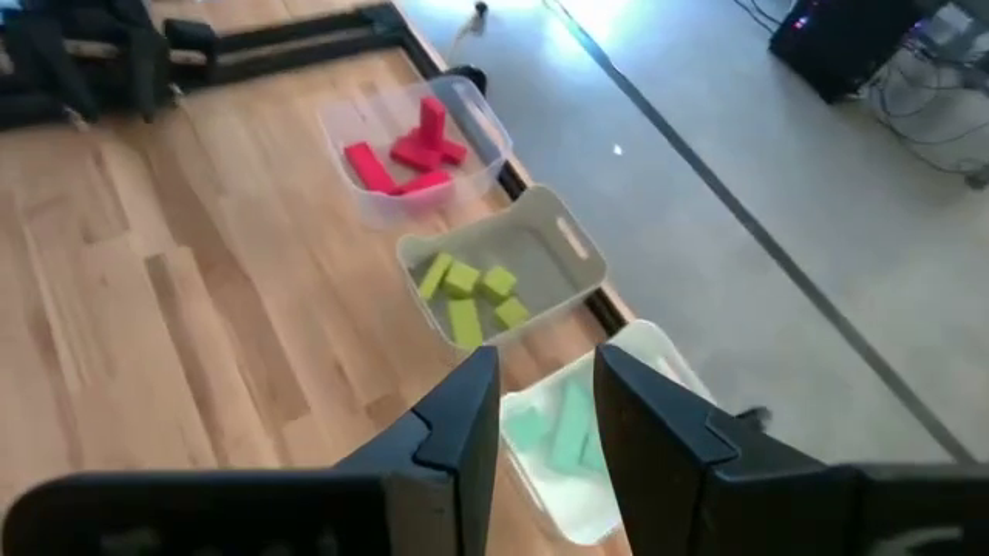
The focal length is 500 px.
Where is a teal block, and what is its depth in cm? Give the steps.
Location: (575, 417)
Opposite edges: (562, 472), (582, 388)
Span in the image = √((582 - 562)² + (472 - 388)²) = 86 px
Real span ≈ 8.9 cm
Depth = focal length · real span / span in the image = 500 · 8.9 / 86 = 51.7 cm
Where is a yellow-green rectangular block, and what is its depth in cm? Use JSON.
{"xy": [444, 260], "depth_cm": 55.6}
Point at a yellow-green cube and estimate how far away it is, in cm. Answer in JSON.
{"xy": [510, 311], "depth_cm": 54.3}
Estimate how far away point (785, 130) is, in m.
2.323
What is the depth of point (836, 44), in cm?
241.1
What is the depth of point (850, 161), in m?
2.312
